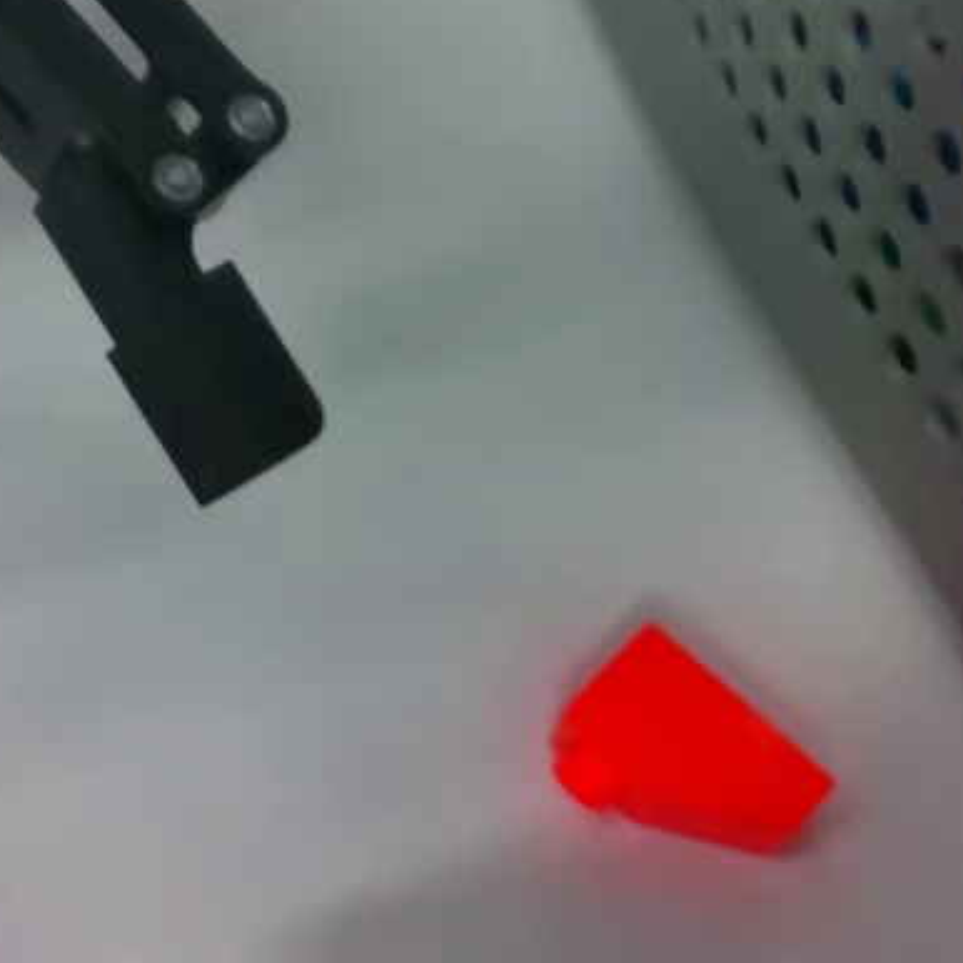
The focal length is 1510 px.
depth of the red block seen at (689, 742) = 8 inches
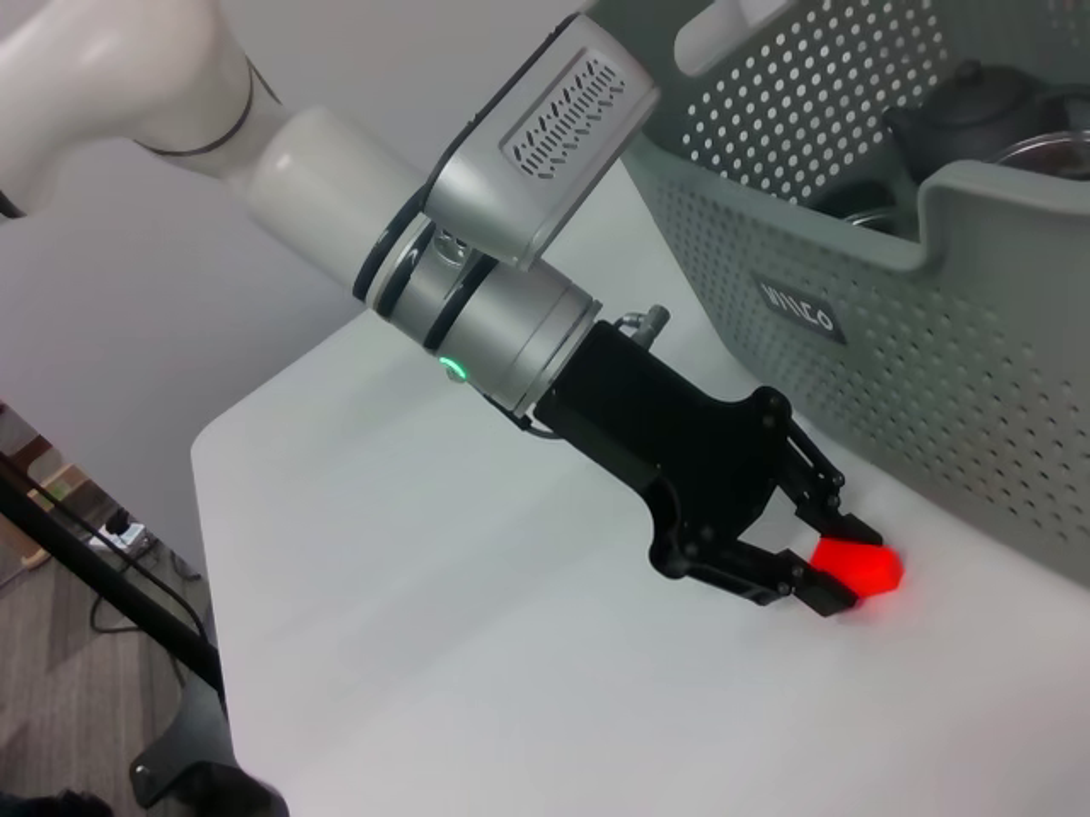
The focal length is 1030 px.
depth of the block seen at (855, 571) = 16 inches
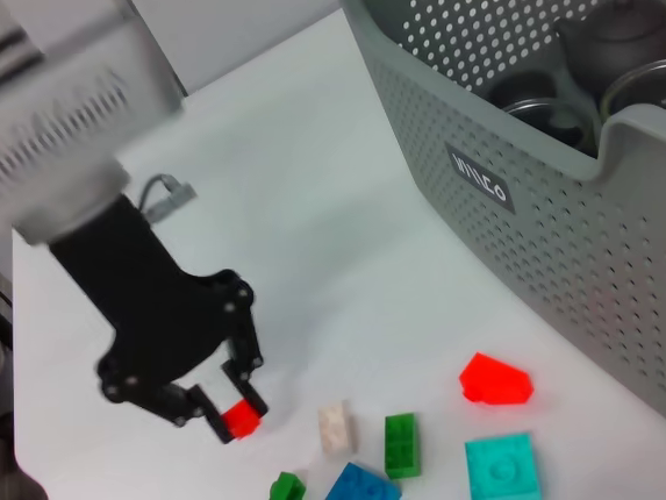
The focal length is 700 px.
depth of the red block seen at (244, 416) = 16 inches
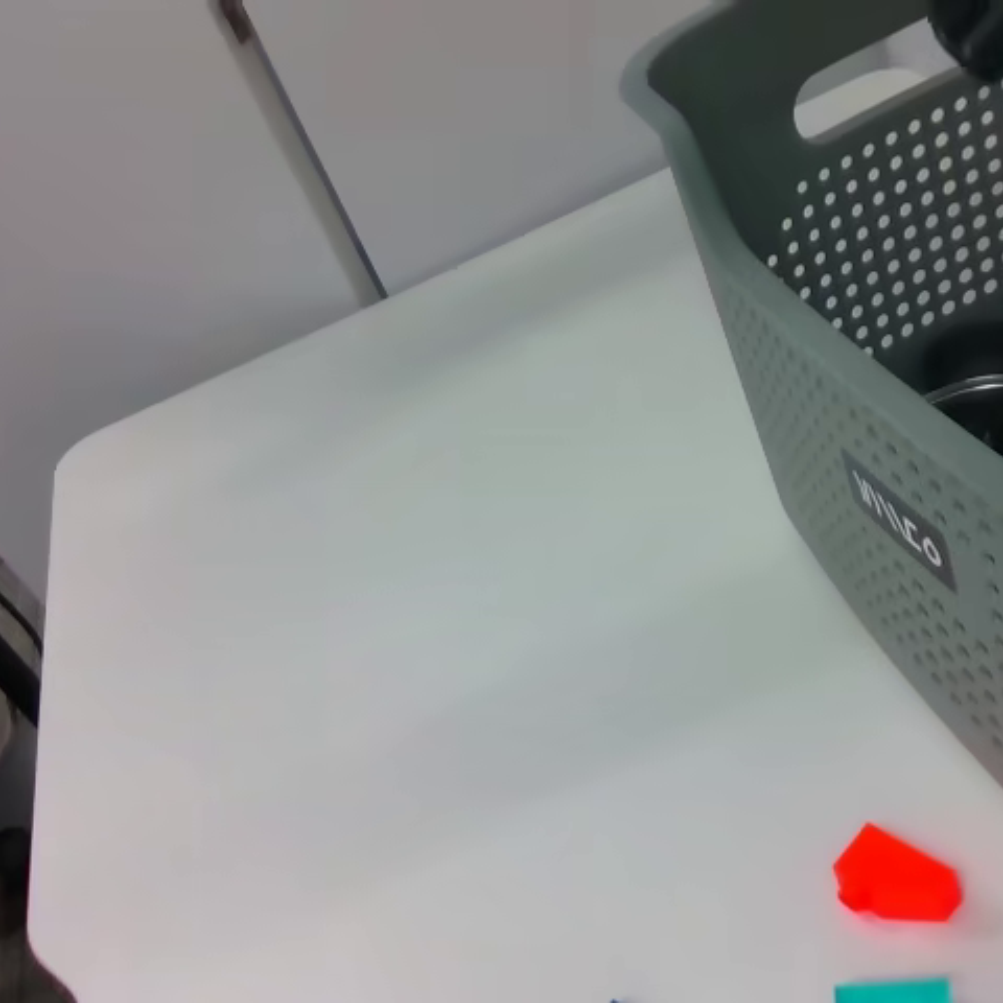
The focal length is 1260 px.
depth of the red block seen at (897, 872) = 15 inches
